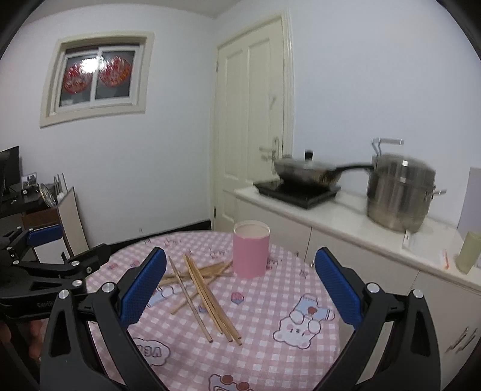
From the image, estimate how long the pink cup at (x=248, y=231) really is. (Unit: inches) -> 5.3 inches
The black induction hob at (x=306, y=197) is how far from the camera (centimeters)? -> 64.2 centimeters
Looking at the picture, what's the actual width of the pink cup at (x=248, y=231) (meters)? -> 0.078 meters
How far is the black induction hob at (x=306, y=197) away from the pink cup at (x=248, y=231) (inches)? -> 12.4 inches
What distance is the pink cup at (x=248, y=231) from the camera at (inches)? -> 16.9 inches
